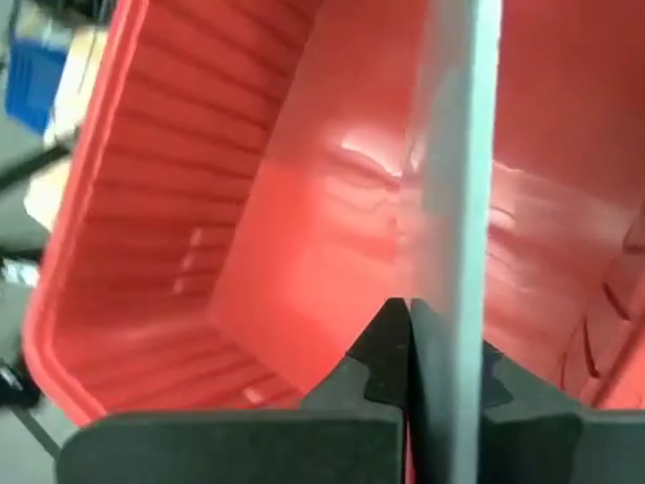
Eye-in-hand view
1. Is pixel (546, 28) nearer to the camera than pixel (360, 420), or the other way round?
pixel (360, 420)
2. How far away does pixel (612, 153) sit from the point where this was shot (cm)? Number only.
34.8
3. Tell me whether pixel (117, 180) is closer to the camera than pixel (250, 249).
Yes.
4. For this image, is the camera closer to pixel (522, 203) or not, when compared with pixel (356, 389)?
No.
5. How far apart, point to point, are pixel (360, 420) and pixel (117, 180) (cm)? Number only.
42.1
